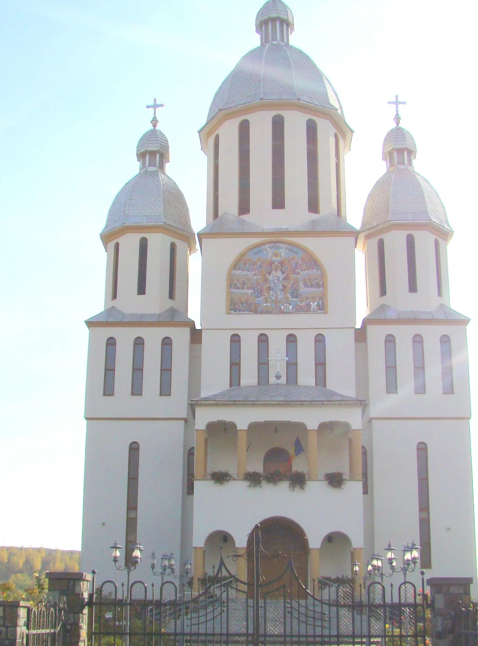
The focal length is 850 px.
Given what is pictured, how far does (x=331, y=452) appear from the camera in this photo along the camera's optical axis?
93.6 ft

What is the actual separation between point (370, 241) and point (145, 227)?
8.61m

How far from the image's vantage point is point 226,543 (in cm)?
2751

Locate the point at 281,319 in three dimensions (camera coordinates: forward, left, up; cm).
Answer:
(2924, -146, 11)

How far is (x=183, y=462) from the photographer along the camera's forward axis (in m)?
29.2

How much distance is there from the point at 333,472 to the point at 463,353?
6975 mm

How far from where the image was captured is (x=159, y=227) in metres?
32.5

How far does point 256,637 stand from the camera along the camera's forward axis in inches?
475

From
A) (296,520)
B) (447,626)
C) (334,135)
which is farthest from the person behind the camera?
(334,135)

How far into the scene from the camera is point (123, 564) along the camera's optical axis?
2802cm

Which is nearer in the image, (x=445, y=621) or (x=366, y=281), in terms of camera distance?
(x=445, y=621)

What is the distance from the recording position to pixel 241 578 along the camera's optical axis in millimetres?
27054

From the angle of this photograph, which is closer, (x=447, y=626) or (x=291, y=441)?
(x=447, y=626)

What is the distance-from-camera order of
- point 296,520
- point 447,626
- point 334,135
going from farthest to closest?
point 334,135 → point 296,520 → point 447,626

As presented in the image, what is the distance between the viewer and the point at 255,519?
2586cm

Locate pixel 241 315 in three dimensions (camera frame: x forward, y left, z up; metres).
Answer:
(29.46, -0.07, 0.27)

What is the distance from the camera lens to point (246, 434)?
91.2ft

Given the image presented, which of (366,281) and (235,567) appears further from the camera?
(366,281)

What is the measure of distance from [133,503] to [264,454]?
187 inches

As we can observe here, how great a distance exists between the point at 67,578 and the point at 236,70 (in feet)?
82.0

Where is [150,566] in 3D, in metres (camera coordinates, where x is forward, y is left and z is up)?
(27.21, 2.84, -7.82)

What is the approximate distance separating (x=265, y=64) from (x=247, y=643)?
25.7 m

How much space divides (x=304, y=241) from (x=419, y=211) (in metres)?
5.20
